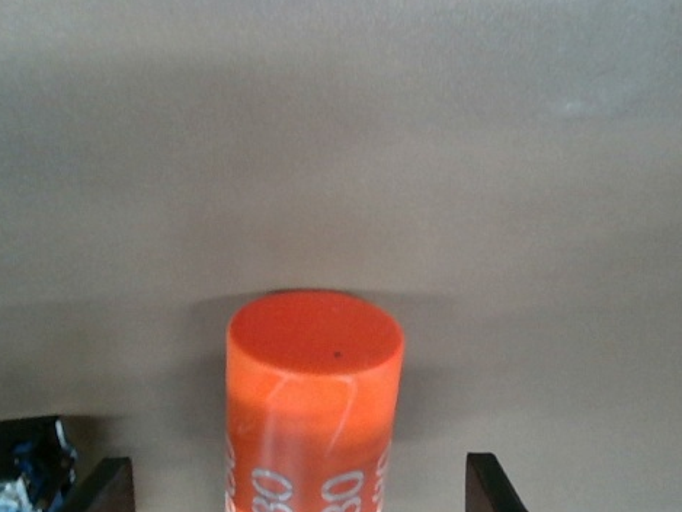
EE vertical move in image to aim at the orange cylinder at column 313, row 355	up
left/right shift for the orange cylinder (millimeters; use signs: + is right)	4
